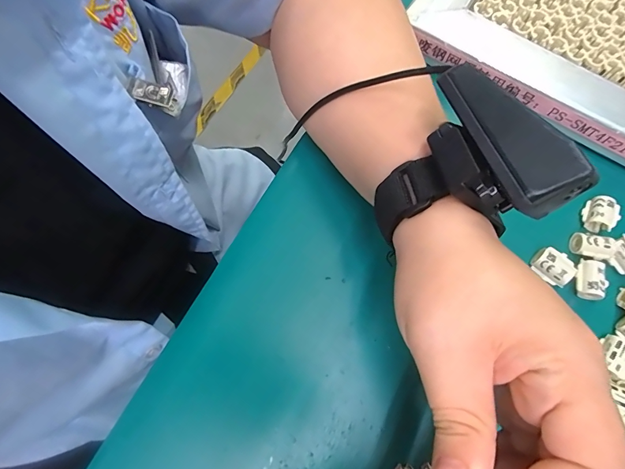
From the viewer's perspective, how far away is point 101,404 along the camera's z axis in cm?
35.8

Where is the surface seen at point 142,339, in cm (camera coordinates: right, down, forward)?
(-11.6, 7.2, 26.1)

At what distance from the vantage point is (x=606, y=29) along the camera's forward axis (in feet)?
0.923

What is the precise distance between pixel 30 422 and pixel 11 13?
21.9 centimetres

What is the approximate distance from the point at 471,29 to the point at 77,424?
18.65 inches

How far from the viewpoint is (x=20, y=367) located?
7.87 inches

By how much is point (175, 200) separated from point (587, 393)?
0.236 metres

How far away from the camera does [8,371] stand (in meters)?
0.196

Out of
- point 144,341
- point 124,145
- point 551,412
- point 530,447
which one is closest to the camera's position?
point 551,412

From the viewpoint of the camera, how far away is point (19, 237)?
180 millimetres

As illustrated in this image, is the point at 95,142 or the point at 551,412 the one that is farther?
the point at 95,142

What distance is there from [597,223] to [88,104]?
0.304m

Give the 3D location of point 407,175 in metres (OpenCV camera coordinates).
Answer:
(0.045, -0.028, 0.179)

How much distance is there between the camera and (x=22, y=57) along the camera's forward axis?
160mm

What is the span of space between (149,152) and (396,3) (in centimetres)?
17.9

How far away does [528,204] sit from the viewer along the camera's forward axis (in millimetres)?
138

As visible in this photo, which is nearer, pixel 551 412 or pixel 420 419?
pixel 551 412

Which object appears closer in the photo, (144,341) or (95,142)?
(95,142)

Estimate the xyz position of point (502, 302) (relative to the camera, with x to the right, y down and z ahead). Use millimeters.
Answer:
(68, 24, 133)

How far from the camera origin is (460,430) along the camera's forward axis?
0.432ft

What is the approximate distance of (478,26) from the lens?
0.275 metres

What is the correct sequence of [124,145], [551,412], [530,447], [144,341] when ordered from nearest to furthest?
[551,412] → [530,447] → [124,145] → [144,341]

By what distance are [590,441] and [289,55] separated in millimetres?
237
